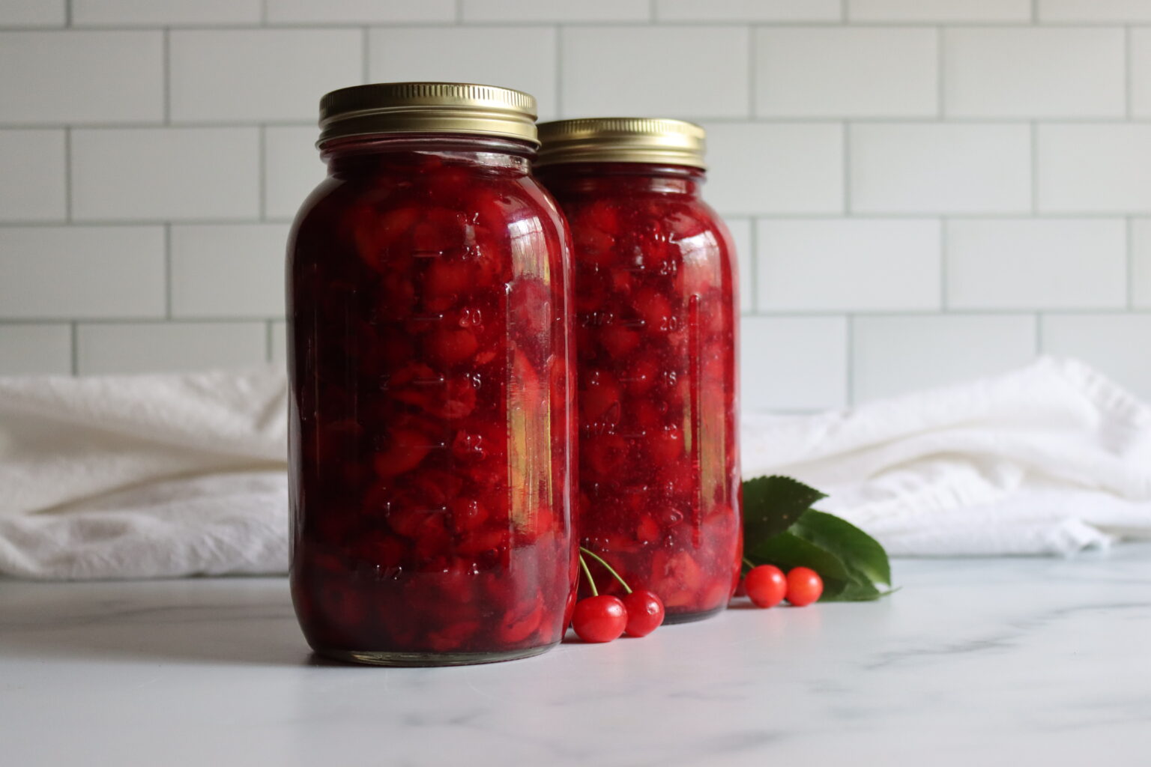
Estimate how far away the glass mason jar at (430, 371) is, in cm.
56.0
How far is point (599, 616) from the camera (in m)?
0.638
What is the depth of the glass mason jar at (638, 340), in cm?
67.3
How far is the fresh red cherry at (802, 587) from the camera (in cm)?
76.8
